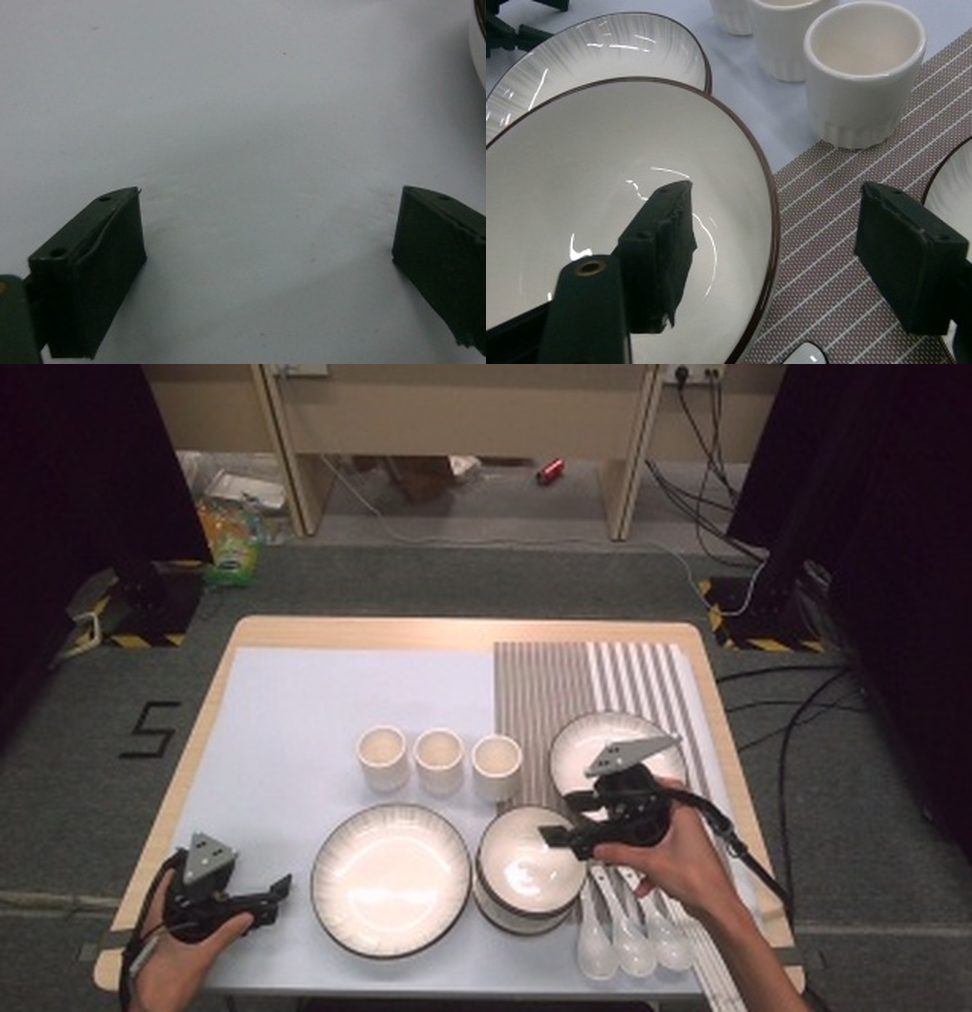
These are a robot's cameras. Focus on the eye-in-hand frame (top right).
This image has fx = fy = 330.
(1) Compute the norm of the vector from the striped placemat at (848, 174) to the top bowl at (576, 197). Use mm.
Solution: 161 mm
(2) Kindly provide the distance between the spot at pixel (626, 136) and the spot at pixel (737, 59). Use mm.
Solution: 171 mm
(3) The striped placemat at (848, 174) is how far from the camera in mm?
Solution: 214 mm
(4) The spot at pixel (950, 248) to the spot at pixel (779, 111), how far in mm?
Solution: 197 mm
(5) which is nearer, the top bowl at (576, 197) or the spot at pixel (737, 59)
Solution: The top bowl at (576, 197)
